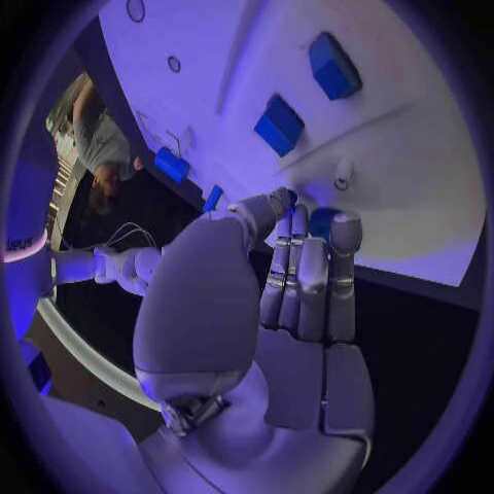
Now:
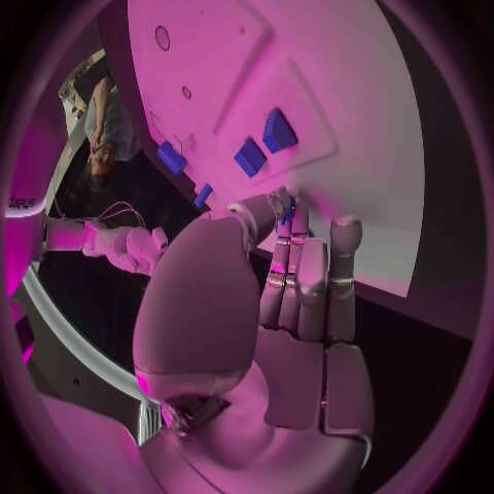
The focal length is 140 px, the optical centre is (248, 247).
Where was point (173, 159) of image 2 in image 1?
[173, 165]
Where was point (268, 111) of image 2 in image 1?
[307, 42]
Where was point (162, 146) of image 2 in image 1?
[159, 153]
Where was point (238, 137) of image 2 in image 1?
[256, 102]
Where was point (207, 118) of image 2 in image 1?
[206, 91]
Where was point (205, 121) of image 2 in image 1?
[204, 98]
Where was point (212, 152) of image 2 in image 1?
[218, 141]
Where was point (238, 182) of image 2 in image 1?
[256, 174]
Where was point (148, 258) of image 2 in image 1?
hidden
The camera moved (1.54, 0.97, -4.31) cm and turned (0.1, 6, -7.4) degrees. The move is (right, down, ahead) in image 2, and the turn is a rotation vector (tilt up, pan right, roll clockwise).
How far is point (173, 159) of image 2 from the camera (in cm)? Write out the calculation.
Match in image 1: (173, 165)
Lens distortion: too large to triangulate
Depth by eye ≈ 22.7 cm
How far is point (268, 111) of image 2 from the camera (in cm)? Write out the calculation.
Match in image 1: (307, 42)
Lens distortion: too large to triangulate
Depth by eye ≈ 7.5 cm
